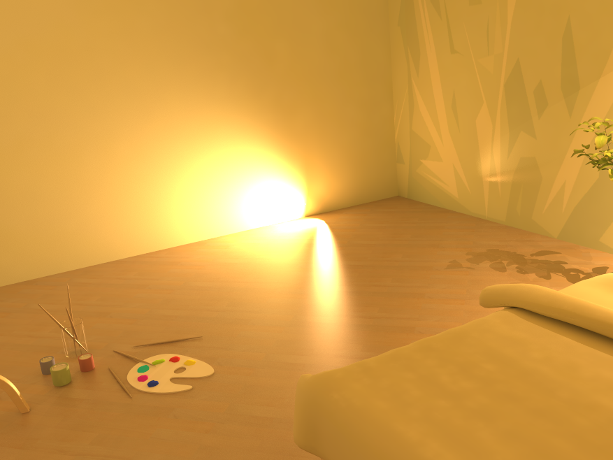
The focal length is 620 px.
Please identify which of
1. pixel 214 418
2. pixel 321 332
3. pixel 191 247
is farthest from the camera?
pixel 191 247

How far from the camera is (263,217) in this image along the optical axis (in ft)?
15.1

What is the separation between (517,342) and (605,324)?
9.0 inches

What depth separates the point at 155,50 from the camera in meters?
3.99

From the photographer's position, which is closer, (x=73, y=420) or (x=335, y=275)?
(x=73, y=420)

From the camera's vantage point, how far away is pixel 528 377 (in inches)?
60.6

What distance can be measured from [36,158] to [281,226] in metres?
1.72

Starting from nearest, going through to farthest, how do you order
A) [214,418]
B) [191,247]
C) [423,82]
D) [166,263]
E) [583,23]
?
[214,418] < [583,23] < [166,263] < [191,247] < [423,82]

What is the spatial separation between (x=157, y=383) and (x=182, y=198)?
198 centimetres

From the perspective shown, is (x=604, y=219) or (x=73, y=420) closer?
(x=73, y=420)

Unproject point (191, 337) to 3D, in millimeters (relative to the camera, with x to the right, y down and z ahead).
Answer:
(-538, 503, 2912)

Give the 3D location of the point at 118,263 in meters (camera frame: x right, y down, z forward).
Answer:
(-1.24, 0.22, 4.08)

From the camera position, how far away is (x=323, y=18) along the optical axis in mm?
4500

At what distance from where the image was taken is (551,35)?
3.49m

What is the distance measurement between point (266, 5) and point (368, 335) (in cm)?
258

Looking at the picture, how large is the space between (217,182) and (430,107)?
5.41ft

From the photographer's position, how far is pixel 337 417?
1491mm

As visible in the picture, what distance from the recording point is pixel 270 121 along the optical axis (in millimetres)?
4475

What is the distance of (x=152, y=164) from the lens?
414 cm

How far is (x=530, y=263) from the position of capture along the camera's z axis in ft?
11.2

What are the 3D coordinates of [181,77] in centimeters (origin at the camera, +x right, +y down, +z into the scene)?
(-83, -101, 411)

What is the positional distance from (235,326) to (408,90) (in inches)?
101

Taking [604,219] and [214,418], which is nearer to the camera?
[214,418]
